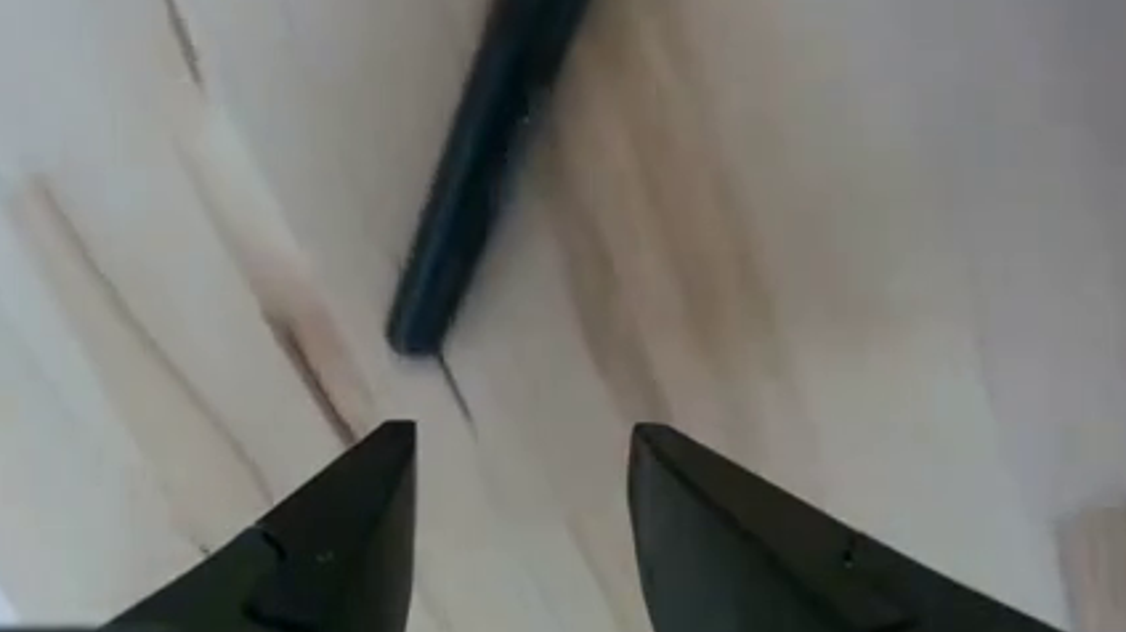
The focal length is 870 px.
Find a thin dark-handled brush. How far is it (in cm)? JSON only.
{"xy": [492, 120], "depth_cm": 12.0}
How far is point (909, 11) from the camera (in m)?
0.114
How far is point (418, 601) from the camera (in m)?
0.156
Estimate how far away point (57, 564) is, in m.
0.165
